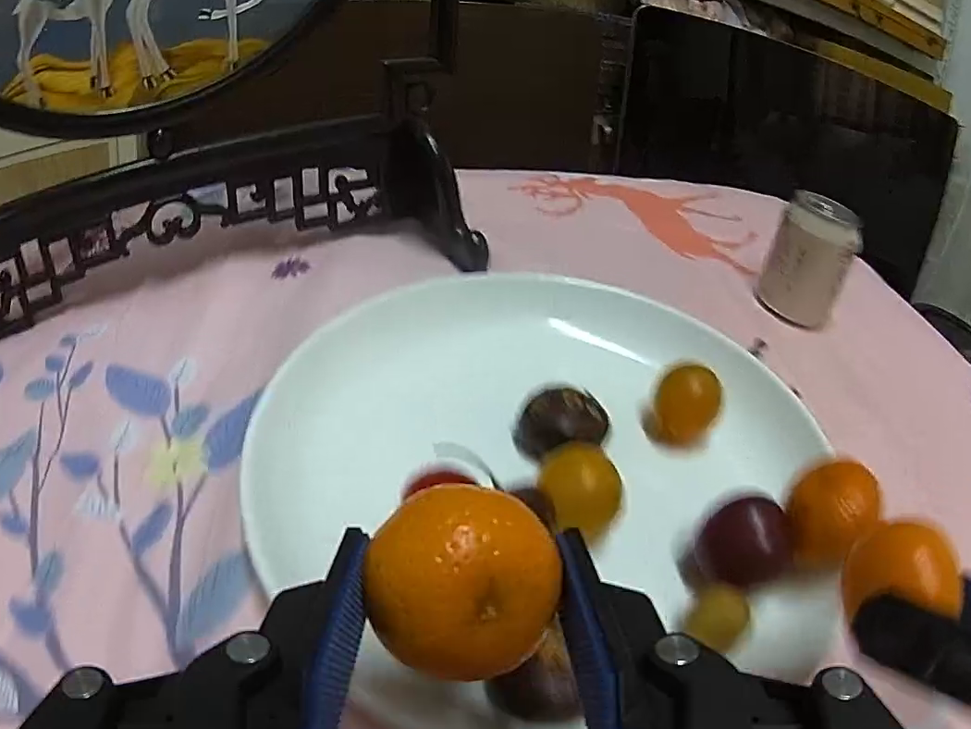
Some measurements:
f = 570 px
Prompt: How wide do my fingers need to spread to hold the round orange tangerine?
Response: 1.5 inches wide.

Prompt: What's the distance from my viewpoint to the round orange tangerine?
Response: Looks like 3.9 inches.

